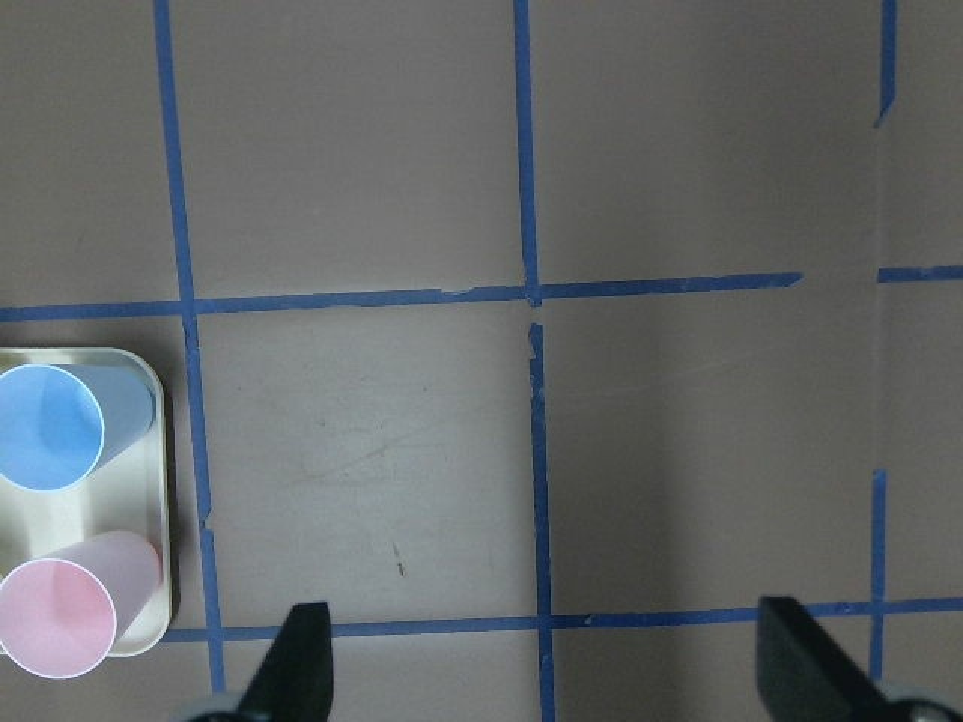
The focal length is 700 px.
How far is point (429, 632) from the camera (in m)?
0.511
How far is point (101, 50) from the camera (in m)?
0.470
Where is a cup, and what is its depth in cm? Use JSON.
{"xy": [71, 417], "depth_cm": 47.6}
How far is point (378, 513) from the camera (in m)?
0.502
